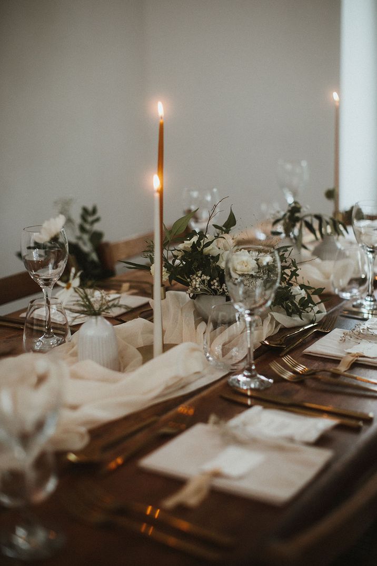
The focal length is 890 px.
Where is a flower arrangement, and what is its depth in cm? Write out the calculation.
Position in the image: (211, 259)
Endpoints: (148, 241), (318, 299)
Span in pixels = √((318 - 148)² + (299 - 241)²) = 180 px
Real span ≈ 29.8 cm
Depth = focal length × real span / span in pixels = 890 × 29.8 / 180 = 147.3 cm
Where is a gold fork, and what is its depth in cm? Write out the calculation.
Position in the image: (147, 514)
Endpoints: (75, 489), (234, 544)
Span in pixels = √((234 - 75)² + (544 - 489)²) = 168 px
Real span ≈ 18.2 cm
Depth = focal length × real span / span in pixels = 890 × 18.2 / 168 = 96.4 cm
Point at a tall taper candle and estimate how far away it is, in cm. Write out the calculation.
Position in the image: (160, 170)
Endpoints: (160, 102), (160, 282)
Span in pixels = 282 - 102 = 180 px
Real span ≈ 26.2 cm
Depth = focal length × real span / span in pixels = 890 × 26.2 / 180 = 129.5 cm
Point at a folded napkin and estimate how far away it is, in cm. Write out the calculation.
Position in the image: (236, 465)
Endpoints: (140, 460), (320, 468)
Span in pixels = √((320 - 140)² + (468 - 460)²) = 180 px
Real span ≈ 20.9 cm
Depth = focal length × real span / span in pixels = 890 × 20.9 / 180 = 103.3 cm
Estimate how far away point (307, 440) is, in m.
1.074
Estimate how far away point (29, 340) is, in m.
1.394
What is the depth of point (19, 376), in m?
0.991
